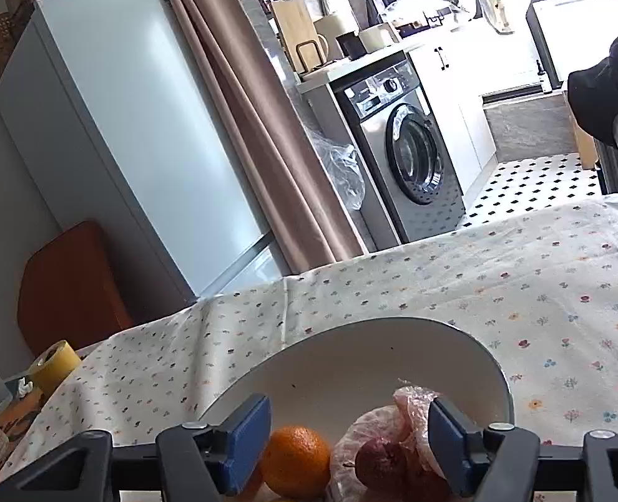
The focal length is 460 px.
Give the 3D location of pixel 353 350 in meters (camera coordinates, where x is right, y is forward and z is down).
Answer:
(0.029, 0.303, 0.066)

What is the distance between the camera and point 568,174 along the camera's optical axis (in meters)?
2.01

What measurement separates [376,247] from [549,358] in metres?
1.50

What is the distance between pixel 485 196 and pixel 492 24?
890 mm

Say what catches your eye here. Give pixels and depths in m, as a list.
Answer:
- dark plum (379,462): 0.196 m

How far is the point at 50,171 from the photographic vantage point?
1.17m

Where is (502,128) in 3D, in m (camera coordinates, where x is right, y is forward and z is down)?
(1.084, 2.436, -0.719)

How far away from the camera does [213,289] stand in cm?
112.8

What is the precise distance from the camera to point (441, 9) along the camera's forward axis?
91.08 inches

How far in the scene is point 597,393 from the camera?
7.99 inches

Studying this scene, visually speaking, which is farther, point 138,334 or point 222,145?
point 222,145

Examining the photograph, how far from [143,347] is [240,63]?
89.2 centimetres

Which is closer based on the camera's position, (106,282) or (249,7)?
(106,282)

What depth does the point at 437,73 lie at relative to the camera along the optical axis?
209.9 cm

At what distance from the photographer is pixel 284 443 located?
22.7 cm

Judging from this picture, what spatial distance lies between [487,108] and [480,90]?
123mm

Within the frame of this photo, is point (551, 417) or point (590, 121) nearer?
point (551, 417)

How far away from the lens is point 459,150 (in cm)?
216.0
